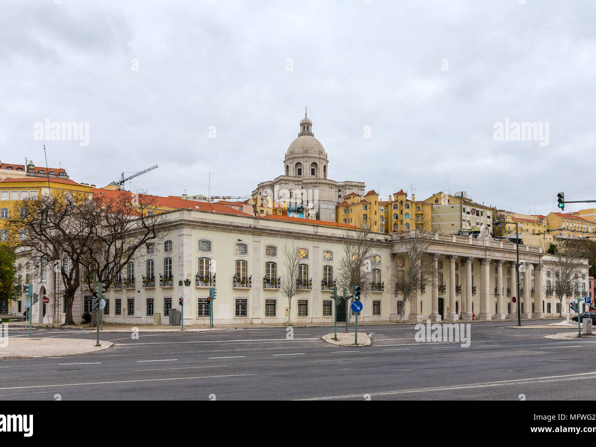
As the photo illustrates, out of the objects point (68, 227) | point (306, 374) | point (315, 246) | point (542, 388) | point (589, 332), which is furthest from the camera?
point (315, 246)

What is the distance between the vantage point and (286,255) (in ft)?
190

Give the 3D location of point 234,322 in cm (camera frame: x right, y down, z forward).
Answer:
(-596, 921, 5271)

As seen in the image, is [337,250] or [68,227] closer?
[68,227]

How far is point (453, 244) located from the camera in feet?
241

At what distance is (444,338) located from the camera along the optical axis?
120 feet

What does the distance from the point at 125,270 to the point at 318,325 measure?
20.8 m

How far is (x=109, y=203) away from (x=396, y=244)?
111 feet

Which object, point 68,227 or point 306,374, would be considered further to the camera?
point 68,227

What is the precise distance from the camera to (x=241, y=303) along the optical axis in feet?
177

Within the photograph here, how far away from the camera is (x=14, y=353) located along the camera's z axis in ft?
74.7

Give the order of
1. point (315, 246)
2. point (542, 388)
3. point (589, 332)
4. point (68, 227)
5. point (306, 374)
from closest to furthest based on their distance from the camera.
point (542, 388)
point (306, 374)
point (589, 332)
point (68, 227)
point (315, 246)

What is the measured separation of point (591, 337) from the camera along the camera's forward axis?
37382mm

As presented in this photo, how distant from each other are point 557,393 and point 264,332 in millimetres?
30805

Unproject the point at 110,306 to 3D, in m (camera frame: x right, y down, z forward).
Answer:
(-19.85, 8.81, 59.62)

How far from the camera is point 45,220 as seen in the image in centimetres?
4918

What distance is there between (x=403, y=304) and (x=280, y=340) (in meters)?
35.6

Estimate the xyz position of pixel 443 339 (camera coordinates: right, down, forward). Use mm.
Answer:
(8916, 7134, 34840)

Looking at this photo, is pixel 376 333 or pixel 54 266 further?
pixel 54 266

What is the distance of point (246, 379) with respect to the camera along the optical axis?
14.9 m

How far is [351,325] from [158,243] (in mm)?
19567

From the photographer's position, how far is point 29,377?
15349 millimetres

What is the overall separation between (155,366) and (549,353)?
1710cm
